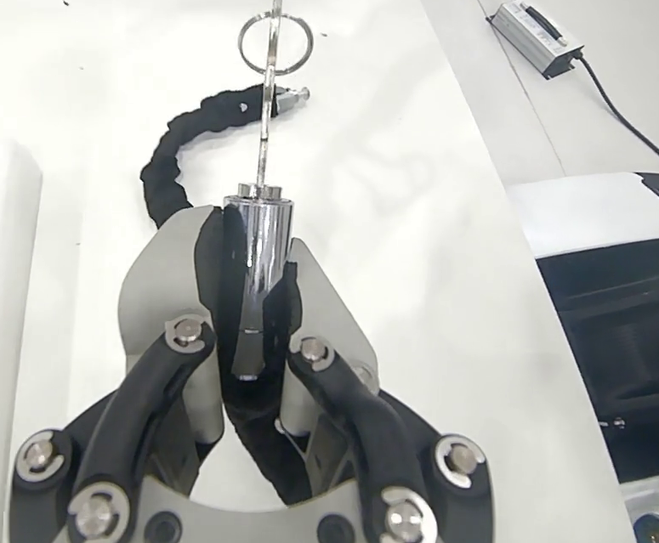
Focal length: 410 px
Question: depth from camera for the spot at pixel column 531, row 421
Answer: I'd estimate 11.4 inches.

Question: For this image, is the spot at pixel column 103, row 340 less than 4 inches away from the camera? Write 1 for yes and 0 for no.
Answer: 0

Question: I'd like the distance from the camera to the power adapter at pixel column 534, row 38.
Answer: Close to 50.3 inches.

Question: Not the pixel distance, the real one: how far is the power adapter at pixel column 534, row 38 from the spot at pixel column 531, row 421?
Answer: 53.5 inches

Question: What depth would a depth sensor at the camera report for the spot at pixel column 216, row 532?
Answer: The spot at pixel column 216, row 532 sits about 2.3 inches away.

